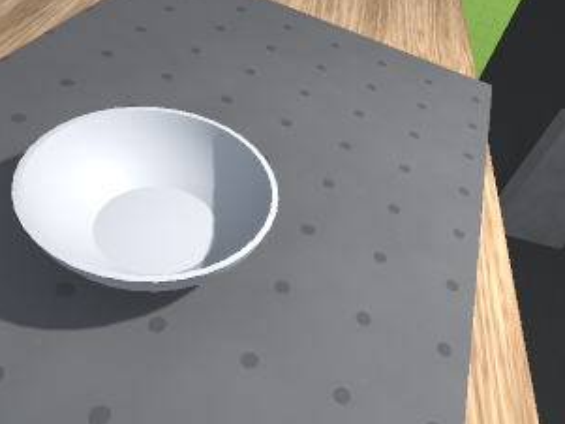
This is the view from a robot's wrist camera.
From the camera's viewpoint, the closer of the surface at 368,293 and the surface at 547,107 is the surface at 368,293.
The bowl at pixel 145,197 lies at roughly 10.7 inches from the camera.
The estimated distance from the surface at 267,30 to the surface at 368,293 is 11.1 inches.
